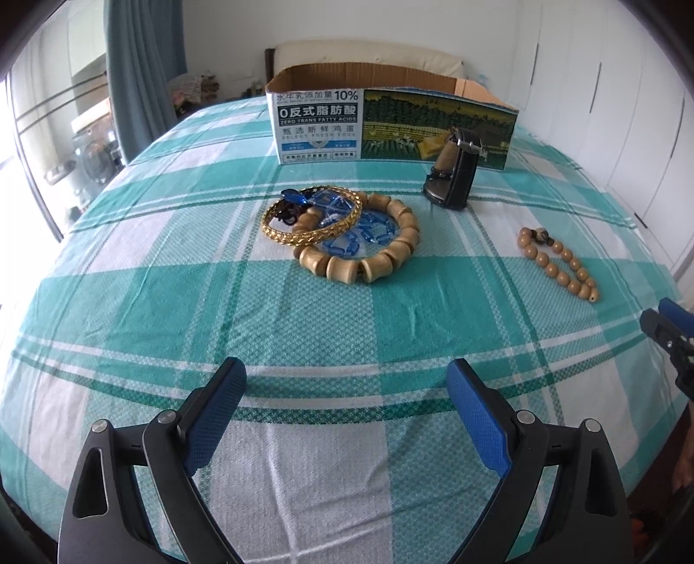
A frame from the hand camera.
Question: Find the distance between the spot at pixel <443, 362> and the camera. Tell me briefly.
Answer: Estimated at 12.2 cm.

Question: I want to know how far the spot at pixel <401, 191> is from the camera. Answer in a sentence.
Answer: I'd say 21.9 cm.

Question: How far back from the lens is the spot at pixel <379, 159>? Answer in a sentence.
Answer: It's about 26.1 cm away.

